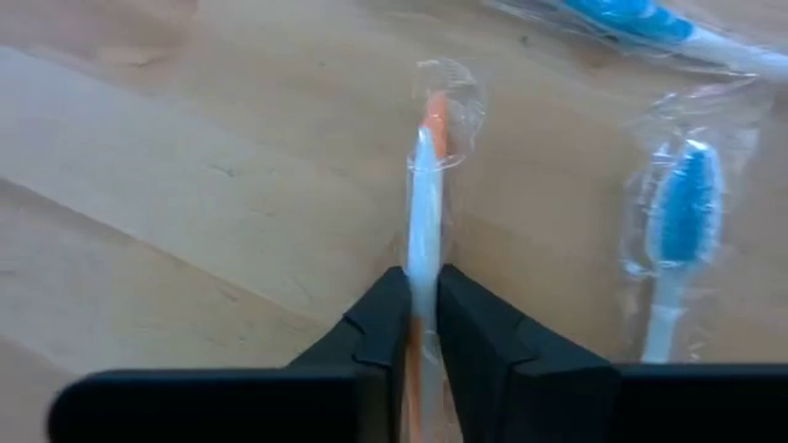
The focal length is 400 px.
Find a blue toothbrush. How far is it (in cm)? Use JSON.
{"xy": [685, 217], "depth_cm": 9.2}
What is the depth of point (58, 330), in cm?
11.8
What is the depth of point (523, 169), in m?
0.101
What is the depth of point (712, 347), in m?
0.091
